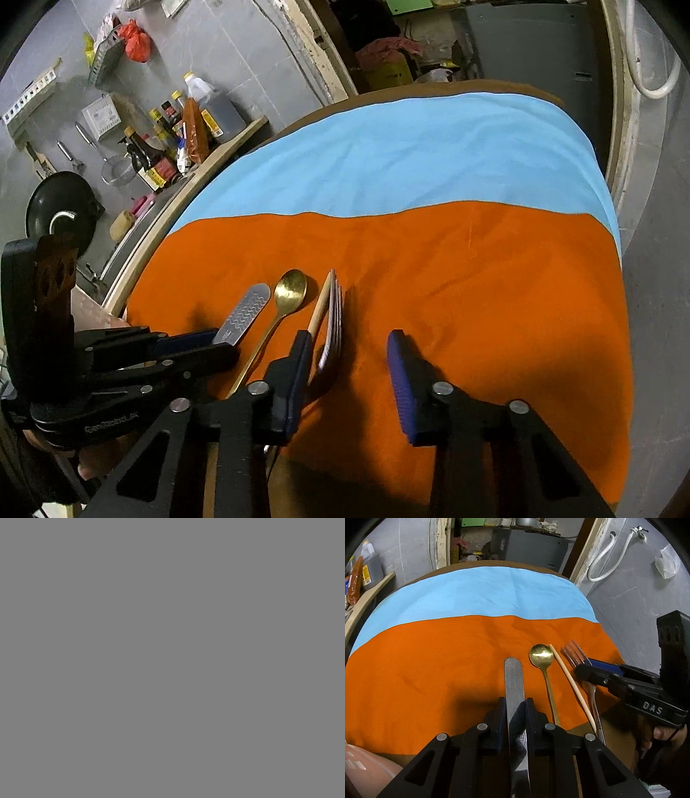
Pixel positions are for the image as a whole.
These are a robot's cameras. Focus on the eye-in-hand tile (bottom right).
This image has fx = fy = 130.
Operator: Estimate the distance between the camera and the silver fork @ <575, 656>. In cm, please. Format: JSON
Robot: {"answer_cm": 15.1}
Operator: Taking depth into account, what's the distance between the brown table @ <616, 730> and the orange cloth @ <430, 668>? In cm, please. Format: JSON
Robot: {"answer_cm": 22.6}
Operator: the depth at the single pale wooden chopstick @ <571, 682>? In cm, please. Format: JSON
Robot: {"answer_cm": 13.9}
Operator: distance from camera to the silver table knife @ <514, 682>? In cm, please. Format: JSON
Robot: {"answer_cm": 12.5}
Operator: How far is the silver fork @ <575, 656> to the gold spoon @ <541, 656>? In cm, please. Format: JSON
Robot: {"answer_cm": 4.6}
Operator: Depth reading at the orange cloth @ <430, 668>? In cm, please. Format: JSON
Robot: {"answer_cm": 11.3}
